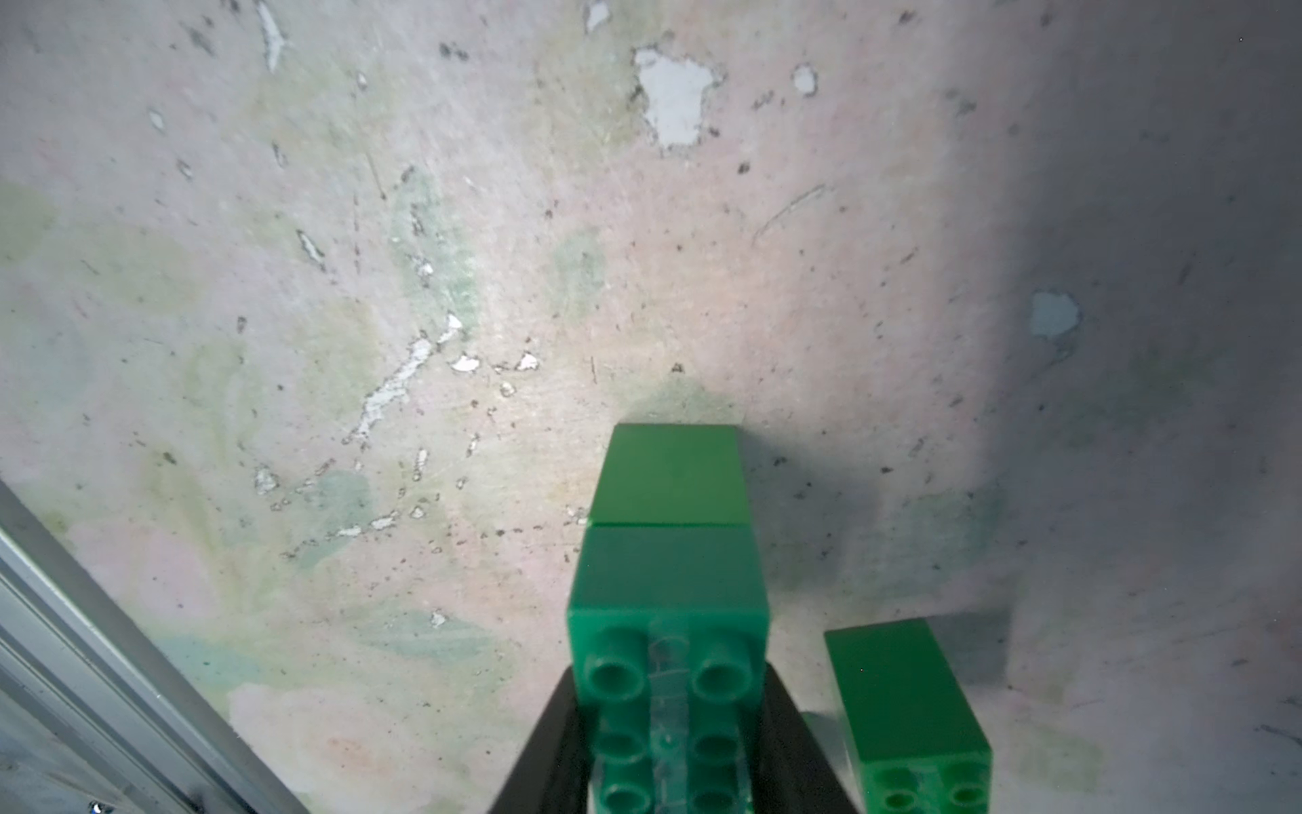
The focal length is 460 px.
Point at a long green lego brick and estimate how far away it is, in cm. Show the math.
Position in the image: (919, 747)
Endpoints: (848, 736), (970, 707)
Size in pixels = √((970 − 848)² + (736 − 707)²) = 125 px
True size ≈ 3.3 cm
Distance from the camera = focal length × true size ÷ size in pixels = 460 × 3.3 ÷ 125 = 12.1 cm
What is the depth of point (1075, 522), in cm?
12.5
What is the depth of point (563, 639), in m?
0.159
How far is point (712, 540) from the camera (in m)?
0.085
